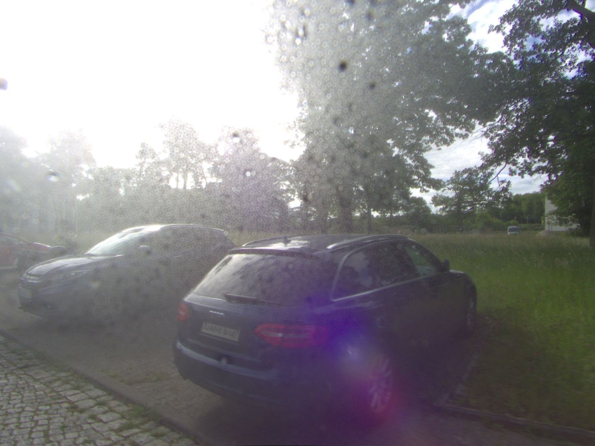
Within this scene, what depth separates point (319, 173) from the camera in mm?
24644

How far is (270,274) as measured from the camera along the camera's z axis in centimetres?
357

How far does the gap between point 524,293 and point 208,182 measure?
74.9 metres

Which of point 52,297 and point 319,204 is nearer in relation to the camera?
point 52,297

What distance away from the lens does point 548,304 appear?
512cm

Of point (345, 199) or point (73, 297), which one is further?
point (345, 199)

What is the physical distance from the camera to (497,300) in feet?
19.8

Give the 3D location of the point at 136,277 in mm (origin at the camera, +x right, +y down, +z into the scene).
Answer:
(-2735, 896, 6056)

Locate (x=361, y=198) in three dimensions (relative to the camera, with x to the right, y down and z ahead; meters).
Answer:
(4.76, -1.77, 27.64)

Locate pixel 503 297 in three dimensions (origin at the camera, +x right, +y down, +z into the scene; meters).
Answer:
(3.34, 1.17, 6.09)

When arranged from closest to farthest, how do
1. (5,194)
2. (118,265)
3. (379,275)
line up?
(379,275)
(118,265)
(5,194)

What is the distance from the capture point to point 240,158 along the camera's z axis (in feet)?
199

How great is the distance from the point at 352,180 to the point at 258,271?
2424 centimetres

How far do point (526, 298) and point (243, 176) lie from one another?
6438 cm

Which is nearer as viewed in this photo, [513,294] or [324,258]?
[324,258]

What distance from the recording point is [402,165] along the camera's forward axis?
96.9ft

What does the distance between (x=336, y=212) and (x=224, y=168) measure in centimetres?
3428

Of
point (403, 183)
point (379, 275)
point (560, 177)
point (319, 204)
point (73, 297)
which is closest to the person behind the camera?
point (379, 275)

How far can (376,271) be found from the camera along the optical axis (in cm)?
319

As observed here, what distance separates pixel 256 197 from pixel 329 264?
58624 millimetres

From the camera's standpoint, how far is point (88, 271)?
551 cm

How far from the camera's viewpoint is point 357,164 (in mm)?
30668

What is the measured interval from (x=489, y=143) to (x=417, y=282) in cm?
2031
